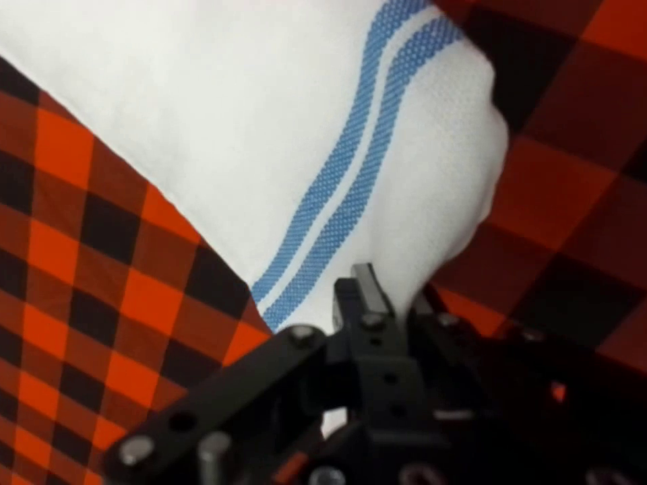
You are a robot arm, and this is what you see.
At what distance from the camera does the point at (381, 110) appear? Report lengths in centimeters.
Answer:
16 centimeters or so.
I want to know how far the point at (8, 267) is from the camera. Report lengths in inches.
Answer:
Approximately 14 inches.
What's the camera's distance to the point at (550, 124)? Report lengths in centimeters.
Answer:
Approximately 21 centimeters.
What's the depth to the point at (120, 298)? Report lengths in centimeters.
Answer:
About 33 centimeters from the camera.
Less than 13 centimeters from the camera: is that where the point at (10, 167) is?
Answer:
No
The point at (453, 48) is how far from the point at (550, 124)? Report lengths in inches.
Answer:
Somewhere around 3 inches.
